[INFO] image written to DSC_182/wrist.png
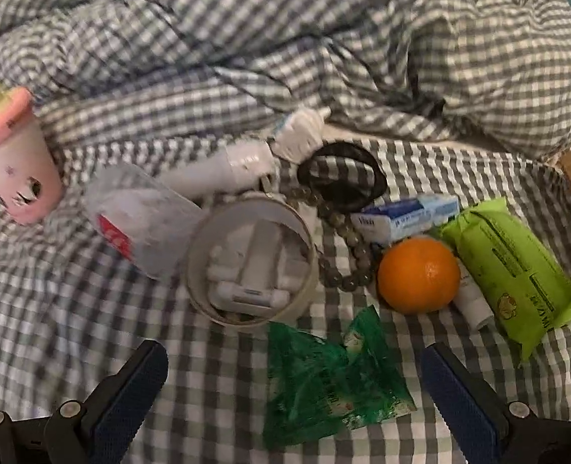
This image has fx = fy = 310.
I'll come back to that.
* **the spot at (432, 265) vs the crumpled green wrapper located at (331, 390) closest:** The crumpled green wrapper located at (331, 390)
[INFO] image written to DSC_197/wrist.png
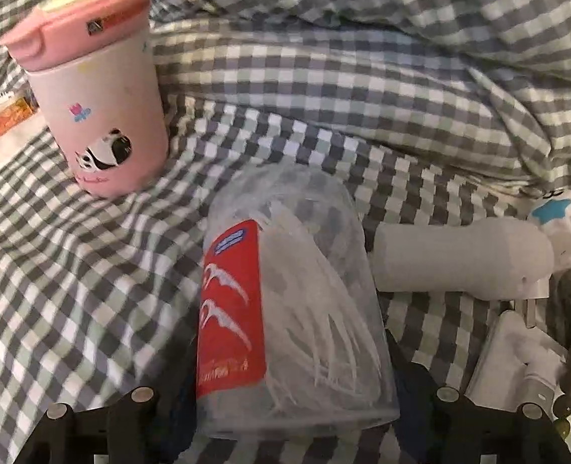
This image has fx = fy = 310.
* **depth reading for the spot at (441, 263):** 12.4 centimetres
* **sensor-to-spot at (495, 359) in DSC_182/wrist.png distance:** 16.2 centimetres
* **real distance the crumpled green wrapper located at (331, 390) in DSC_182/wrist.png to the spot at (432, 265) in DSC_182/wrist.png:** 9.4 centimetres
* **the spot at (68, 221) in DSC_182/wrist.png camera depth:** 24.3 centimetres
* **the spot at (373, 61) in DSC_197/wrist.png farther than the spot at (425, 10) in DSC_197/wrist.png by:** 5.0 centimetres
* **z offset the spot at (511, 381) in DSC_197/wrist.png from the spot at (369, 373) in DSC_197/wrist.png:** 2.1 centimetres
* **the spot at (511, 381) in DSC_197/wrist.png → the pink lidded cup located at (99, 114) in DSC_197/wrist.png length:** 24.4 centimetres
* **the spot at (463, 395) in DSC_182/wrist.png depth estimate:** 7.0 centimetres
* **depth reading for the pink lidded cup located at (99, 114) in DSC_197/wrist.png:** 14.0 centimetres
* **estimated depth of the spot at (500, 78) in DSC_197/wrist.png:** 15.3 centimetres
